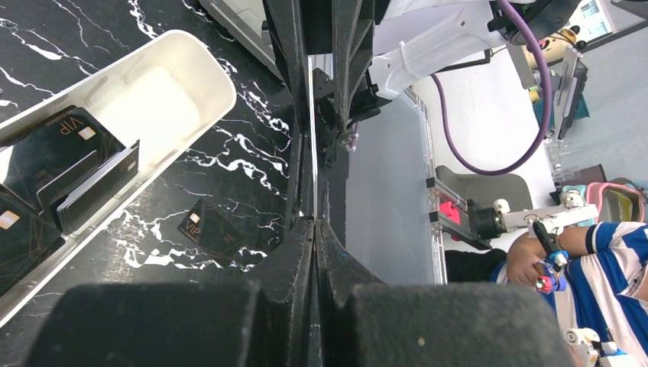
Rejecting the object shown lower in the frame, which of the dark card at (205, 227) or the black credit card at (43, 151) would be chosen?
the black credit card
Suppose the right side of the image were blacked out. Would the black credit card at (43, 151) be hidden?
no
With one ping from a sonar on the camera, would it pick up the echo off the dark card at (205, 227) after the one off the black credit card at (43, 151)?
yes
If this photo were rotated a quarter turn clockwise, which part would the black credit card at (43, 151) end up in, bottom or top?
top
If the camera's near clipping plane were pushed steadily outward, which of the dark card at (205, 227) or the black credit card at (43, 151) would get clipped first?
the black credit card
